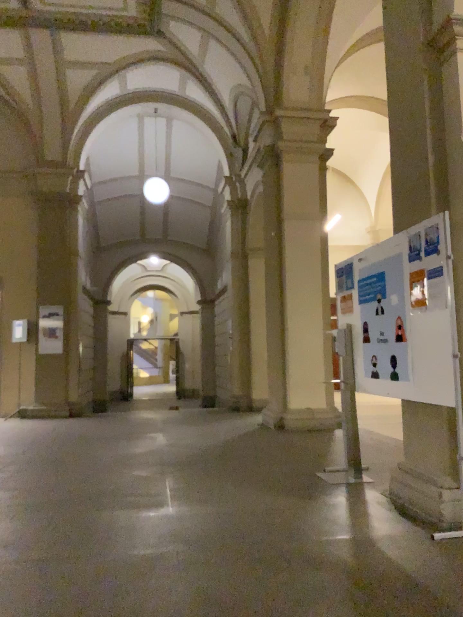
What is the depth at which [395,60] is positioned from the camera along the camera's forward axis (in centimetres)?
395

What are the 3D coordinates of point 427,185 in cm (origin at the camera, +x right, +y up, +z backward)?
(134, 79, -351)

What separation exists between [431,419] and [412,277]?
3.22ft

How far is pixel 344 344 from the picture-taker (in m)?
4.87

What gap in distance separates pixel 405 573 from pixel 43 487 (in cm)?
296

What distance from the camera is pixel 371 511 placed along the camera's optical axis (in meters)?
3.48

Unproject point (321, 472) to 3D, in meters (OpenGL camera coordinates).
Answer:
(0.81, -1.53, -4.61)

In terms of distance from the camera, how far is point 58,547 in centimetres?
294

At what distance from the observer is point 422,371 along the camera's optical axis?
3.54m

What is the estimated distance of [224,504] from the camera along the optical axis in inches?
146

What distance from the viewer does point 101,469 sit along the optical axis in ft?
15.7

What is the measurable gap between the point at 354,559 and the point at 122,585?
3.88ft

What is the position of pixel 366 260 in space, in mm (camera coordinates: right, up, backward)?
(1132, 345, -4285)

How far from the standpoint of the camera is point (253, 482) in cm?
430

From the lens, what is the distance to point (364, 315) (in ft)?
14.3

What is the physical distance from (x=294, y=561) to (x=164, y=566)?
0.67 metres

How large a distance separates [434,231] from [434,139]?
0.66 metres
